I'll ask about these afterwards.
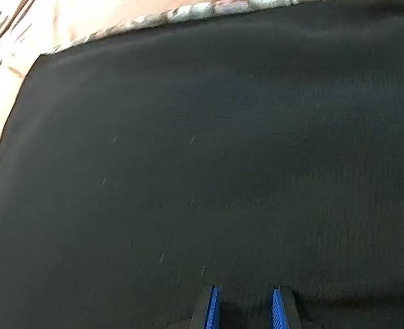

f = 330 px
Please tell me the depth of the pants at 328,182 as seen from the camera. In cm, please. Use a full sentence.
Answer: From the lens, the pants at 328,182 are about 12.7 centimetres away.
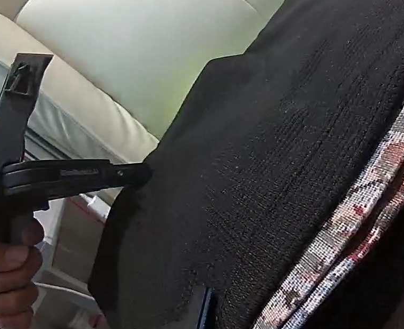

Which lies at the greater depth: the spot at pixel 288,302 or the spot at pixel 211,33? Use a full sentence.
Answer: Measured from the camera, the farther of the spot at pixel 288,302 and the spot at pixel 211,33 is the spot at pixel 211,33.
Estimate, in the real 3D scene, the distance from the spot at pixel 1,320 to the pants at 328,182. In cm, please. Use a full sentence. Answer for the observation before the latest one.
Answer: The Euclidean distance from the spot at pixel 1,320 to the pants at 328,182 measures 19.2 centimetres.
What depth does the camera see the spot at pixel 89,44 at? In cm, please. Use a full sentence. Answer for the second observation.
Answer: The spot at pixel 89,44 has a depth from the camera of 48.2 centimetres.
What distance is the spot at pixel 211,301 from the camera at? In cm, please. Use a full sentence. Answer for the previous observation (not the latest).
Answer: The distance between the lens and the spot at pixel 211,301 is 10.7 centimetres.
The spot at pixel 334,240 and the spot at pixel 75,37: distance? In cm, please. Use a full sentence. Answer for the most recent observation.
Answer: The segment joining the spot at pixel 334,240 and the spot at pixel 75,37 has a length of 51.2 centimetres.
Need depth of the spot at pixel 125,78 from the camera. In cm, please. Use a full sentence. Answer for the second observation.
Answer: The spot at pixel 125,78 appears at a camera distance of 49.7 centimetres.
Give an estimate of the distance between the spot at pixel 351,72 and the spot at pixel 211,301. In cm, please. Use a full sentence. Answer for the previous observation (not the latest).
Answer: The real-world distance between the spot at pixel 351,72 and the spot at pixel 211,301 is approximately 12.3 centimetres.
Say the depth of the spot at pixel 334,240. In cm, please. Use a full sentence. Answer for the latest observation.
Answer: From the lens, the spot at pixel 334,240 is about 7.8 centimetres away.
